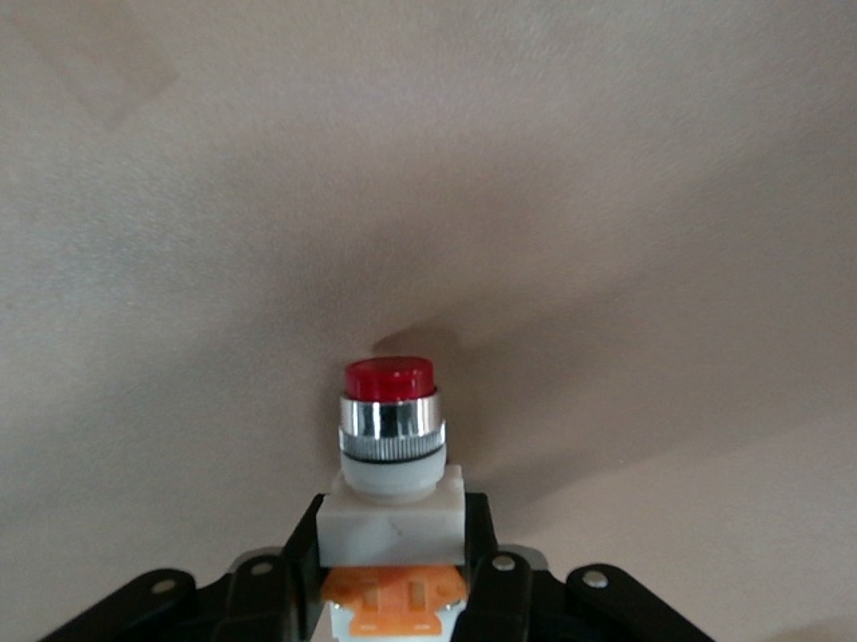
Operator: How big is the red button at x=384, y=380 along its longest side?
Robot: 22 mm.
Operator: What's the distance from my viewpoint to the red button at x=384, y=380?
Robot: 126 mm.
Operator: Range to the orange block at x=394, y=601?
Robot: 136 mm.
